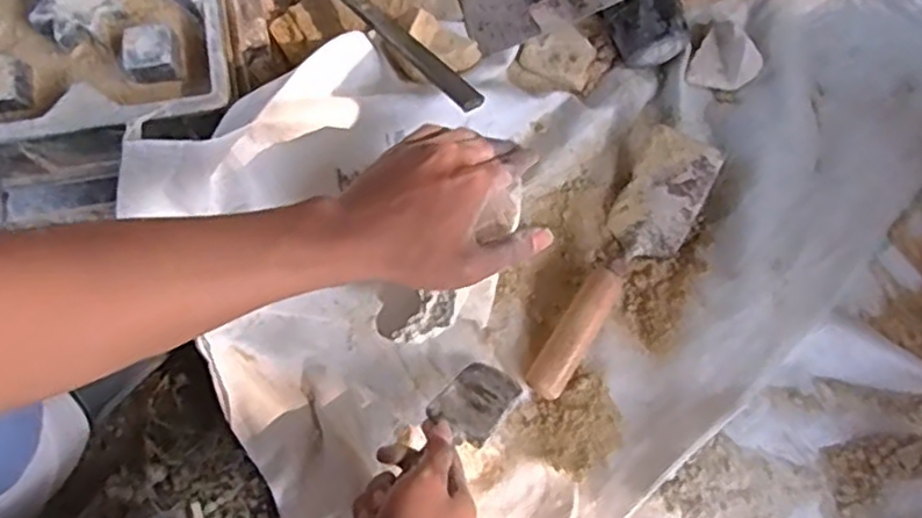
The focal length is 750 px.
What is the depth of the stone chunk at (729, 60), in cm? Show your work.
Endpoints: (688, 65), (763, 64)
True size ≈ 7.3 cm
Apparent size = √((763 - 688)² + (65 - 64)²) = 75 px
Distance from the camera = focal length · true size / apparent size = 750 · 7.3 / 75 = 73.0 cm
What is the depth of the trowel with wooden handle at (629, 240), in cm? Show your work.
Endpoints: (681, 130), (549, 402)
True size ≈ 26.9 cm
Apparent size = √((681 - 549)² + (402 - 130)²) = 302 px
Distance from the camera = focal length · true size / apparent size = 750 · 26.9 / 302 = 66.8 cm
